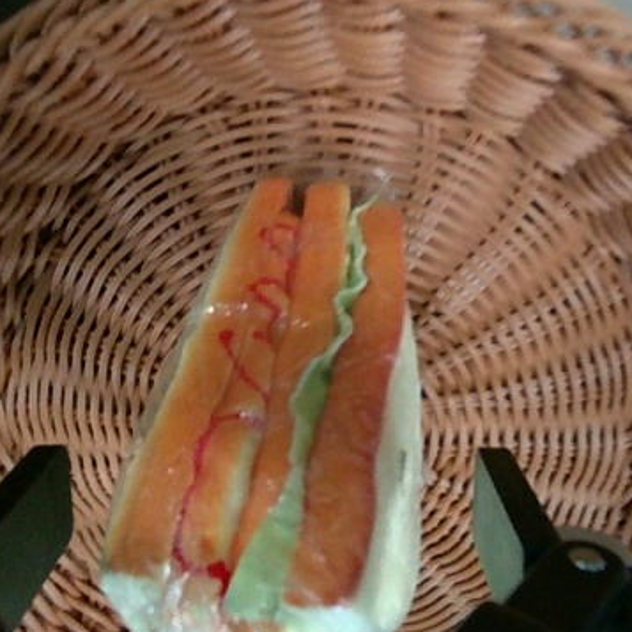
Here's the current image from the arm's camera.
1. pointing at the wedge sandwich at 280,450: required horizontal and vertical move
0.3 cm right / 2.0 cm up
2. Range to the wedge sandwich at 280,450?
Roughly 12.5 cm
